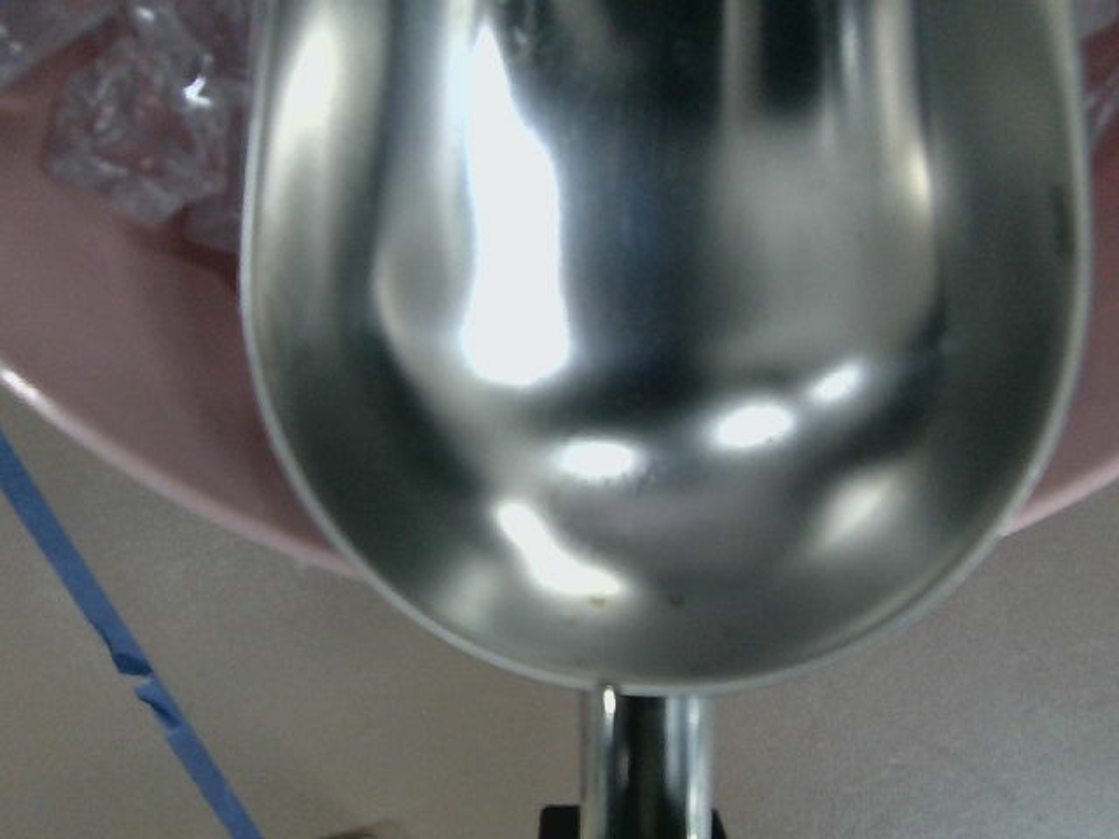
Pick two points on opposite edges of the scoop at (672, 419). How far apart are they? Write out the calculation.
Physical span ≈ 10.5 cm
Opposite edges: (268, 419), (1058, 419)
Apparent span = 1058 - 268 = 790 px
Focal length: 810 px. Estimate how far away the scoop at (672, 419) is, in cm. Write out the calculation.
Depth = focal length · physical span / apparent span = 810 · 10.5 / 790 = 10.8 cm
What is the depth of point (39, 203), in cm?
11.6
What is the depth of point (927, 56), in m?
0.11
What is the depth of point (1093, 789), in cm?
24.0
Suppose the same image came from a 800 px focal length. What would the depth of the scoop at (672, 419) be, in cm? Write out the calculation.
Depth = focal length · physical span / apparent span = 800 · 10.5 / 790 = 10.6 cm
